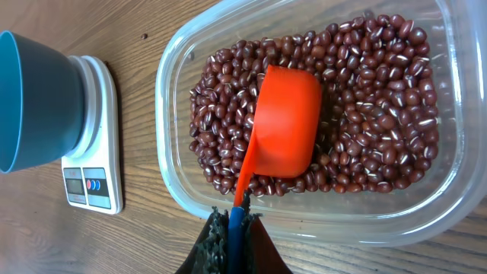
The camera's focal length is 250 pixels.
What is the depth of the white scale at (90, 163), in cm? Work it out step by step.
Real size ≈ 21.2 cm
Opposite edges: (84, 56), (94, 210)
Size in pixels = √((94 - 84)² + (210 - 56)²) = 154 px
Depth = focal length · real size / size in pixels = 250 · 21.2 / 154 = 34.4 cm
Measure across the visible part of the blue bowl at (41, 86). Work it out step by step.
Real size ≈ 13.7 cm
Opposite edges: (42, 45), (42, 164)
Size in pixels = 164 - 45 = 119 px
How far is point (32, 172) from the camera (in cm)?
56.1
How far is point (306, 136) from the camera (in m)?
0.117
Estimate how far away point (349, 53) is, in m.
0.126
